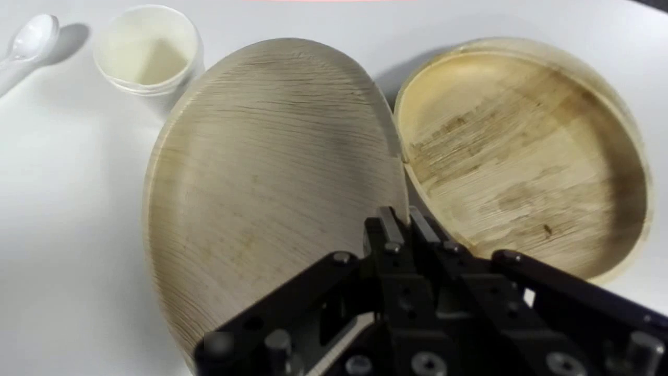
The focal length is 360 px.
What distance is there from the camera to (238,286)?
21.5 centimetres

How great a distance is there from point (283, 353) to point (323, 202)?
119 millimetres

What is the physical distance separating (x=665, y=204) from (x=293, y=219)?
1.328 ft

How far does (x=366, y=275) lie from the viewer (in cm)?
12.0

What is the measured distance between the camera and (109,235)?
32.4cm

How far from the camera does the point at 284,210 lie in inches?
8.30

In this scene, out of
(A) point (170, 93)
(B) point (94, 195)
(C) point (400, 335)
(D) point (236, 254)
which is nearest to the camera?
(C) point (400, 335)

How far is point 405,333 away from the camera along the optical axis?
0.080 meters

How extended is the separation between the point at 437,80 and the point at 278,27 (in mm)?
187

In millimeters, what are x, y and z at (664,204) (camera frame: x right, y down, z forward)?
(349, 18, 372)

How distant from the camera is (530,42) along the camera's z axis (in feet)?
1.330

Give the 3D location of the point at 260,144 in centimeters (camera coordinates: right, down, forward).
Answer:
(-4.2, -2.6, 21.7)

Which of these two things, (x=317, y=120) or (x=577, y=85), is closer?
(x=317, y=120)

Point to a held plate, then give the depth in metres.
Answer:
[277, 157], 0.213 metres

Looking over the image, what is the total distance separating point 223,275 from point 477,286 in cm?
16.4

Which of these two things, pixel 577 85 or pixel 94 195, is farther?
pixel 577 85

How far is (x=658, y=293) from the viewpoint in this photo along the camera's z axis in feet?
1.118

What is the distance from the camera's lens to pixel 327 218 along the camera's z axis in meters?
0.196
